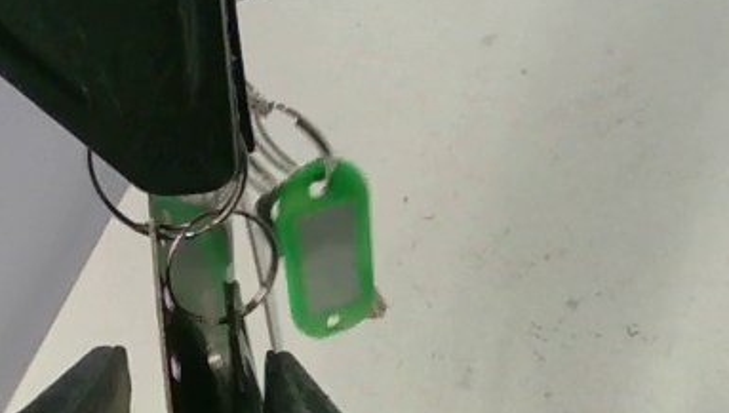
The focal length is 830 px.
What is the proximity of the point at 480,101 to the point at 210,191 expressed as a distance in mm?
458

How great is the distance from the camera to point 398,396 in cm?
43.4

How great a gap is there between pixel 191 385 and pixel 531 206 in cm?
36.0

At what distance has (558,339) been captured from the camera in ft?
1.319

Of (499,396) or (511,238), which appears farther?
(511,238)

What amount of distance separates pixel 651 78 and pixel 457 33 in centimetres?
17.3

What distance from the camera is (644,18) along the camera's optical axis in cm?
50.9

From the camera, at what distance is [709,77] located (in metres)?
0.453

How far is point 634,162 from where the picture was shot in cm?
44.5

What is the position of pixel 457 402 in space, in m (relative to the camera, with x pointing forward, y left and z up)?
(0.411, -0.044, -0.096)

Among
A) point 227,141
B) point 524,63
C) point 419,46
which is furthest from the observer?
point 419,46

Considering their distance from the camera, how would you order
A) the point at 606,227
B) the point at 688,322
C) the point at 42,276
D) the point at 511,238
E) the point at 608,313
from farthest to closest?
the point at 42,276 → the point at 511,238 → the point at 606,227 → the point at 608,313 → the point at 688,322

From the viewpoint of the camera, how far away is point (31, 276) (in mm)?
751

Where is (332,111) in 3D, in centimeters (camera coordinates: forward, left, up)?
(65.1, 2.7, 7.3)

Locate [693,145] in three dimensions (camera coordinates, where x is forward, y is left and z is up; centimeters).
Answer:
(43.0, -15.5, 2.8)

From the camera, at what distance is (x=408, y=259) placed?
0.496 metres

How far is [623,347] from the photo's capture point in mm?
381

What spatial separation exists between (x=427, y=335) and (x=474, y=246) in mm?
58

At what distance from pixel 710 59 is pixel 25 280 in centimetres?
59.0

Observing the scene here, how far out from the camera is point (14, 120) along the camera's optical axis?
29.58 inches

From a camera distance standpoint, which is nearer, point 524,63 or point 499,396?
point 499,396

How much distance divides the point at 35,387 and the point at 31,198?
19.1 cm

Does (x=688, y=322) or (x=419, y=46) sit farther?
(x=419, y=46)
